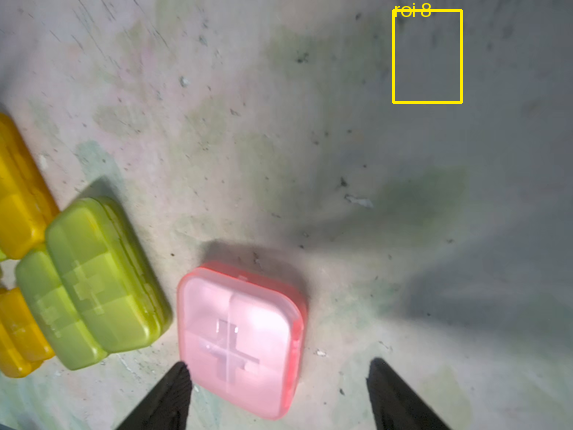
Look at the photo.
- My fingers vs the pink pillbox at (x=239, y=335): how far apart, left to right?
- left: 1.7 cm
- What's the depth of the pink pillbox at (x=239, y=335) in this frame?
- ~12.7 cm
